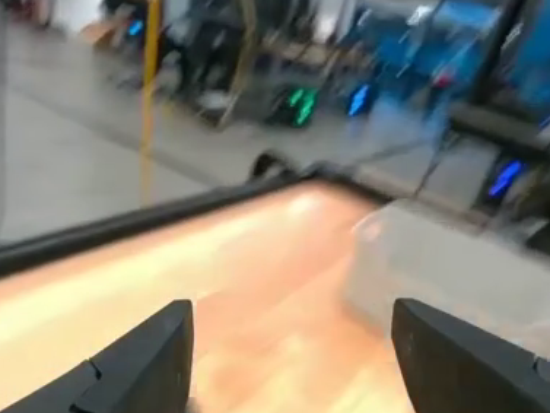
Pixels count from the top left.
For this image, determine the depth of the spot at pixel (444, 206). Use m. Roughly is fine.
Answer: 0.8
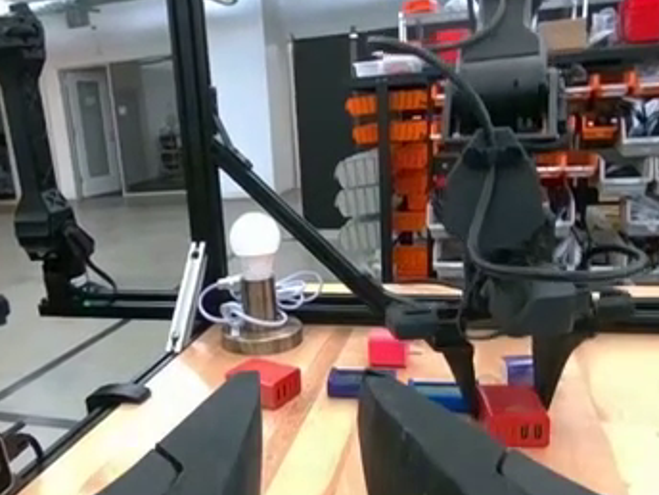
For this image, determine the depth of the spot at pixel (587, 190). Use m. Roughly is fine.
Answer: 2.3
